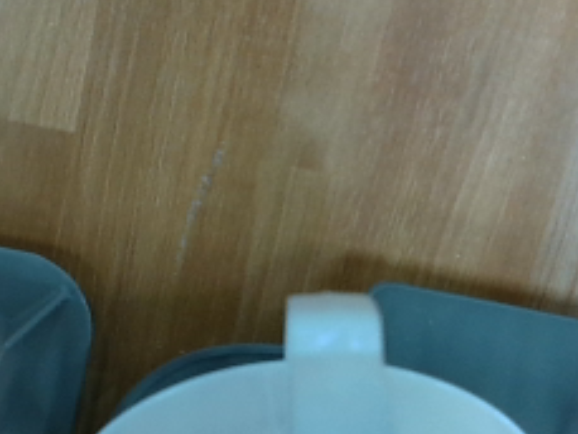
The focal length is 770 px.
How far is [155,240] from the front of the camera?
0.233 meters

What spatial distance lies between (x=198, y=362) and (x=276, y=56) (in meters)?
0.090

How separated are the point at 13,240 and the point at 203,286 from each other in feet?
0.190

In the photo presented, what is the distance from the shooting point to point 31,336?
0.702ft

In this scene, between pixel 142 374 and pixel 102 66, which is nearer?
pixel 102 66

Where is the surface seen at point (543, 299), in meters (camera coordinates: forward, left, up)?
(0.253, -0.082, -0.026)

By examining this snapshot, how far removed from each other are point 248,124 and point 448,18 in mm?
66

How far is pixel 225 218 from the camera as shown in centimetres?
23.4

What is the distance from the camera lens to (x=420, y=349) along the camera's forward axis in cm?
23.0

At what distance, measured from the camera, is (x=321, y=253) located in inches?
9.46

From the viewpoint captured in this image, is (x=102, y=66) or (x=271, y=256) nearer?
(x=102, y=66)

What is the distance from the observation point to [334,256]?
0.241 metres

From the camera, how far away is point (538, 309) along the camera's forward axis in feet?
0.830

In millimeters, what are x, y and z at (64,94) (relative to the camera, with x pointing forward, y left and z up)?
(219, 64, 35)

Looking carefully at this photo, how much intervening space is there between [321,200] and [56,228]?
8.0 cm

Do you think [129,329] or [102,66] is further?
[129,329]

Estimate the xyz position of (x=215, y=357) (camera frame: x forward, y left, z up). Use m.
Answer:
(0.213, 0.020, -0.038)

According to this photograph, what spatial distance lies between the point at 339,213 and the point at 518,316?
6.0cm

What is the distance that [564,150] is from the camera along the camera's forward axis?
0.788ft

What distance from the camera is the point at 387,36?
225 mm

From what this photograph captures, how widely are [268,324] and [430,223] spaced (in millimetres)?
60
